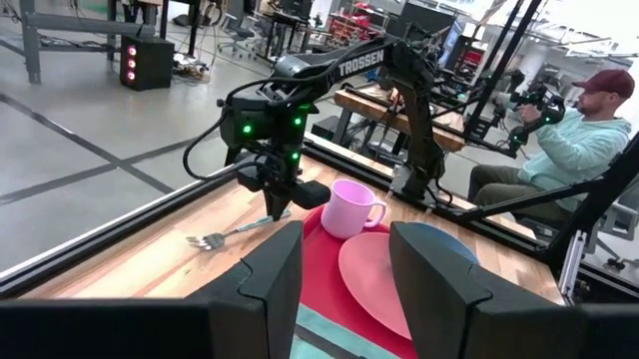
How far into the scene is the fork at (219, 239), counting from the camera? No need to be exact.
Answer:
53 cm
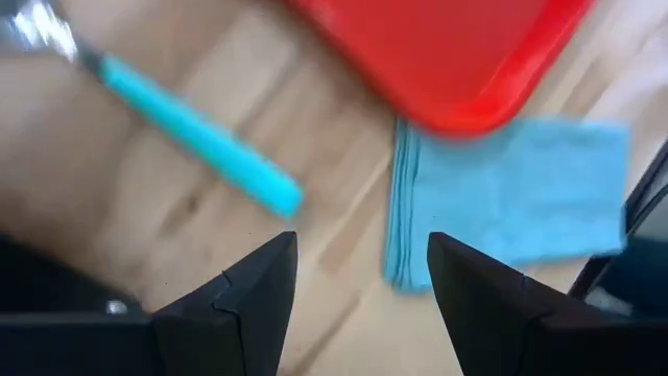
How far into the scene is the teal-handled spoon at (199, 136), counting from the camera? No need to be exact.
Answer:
17 cm
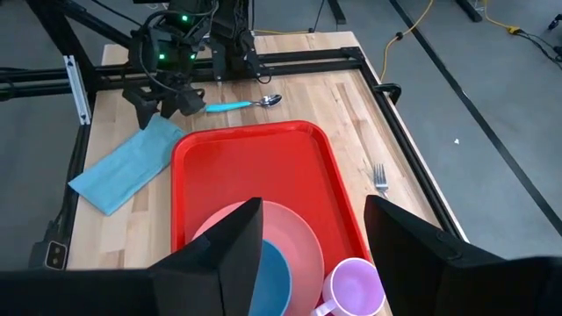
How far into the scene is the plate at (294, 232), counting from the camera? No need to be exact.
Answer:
55 cm
